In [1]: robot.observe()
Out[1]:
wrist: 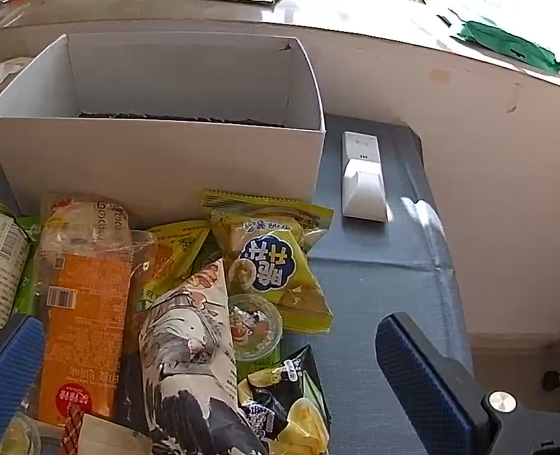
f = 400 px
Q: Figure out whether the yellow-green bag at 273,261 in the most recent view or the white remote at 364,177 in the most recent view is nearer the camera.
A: The yellow-green bag.
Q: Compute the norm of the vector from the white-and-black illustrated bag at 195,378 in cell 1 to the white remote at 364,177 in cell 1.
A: 29.1 cm.
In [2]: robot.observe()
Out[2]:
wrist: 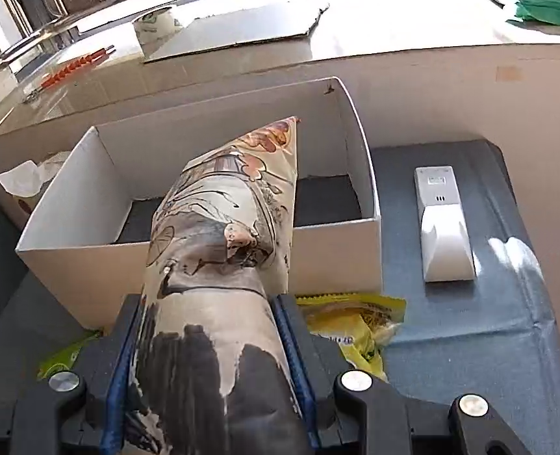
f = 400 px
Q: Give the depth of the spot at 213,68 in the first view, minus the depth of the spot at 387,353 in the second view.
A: 15.3 cm.
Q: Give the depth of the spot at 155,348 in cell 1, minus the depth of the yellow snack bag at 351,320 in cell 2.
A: -7.1 cm.
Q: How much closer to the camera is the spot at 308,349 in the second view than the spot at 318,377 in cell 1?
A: 16.2 cm.
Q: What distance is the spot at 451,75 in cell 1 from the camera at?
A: 48.5 cm.
